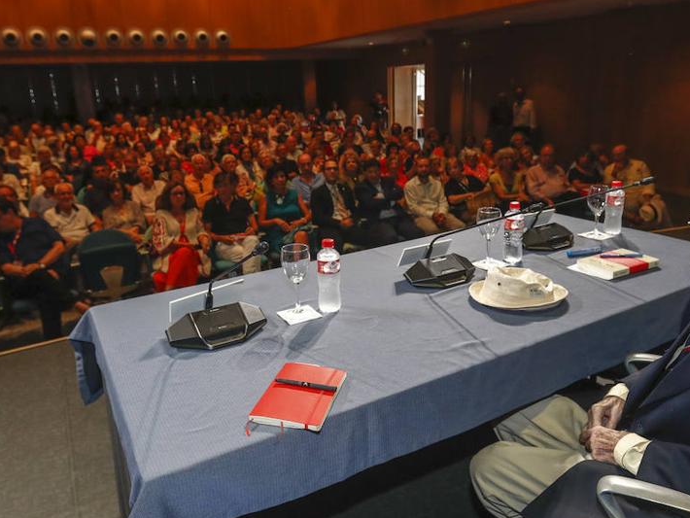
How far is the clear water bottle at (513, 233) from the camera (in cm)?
227.1
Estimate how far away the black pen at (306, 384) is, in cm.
138.5
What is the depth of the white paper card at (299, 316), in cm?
183.5
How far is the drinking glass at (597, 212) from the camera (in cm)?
256.8
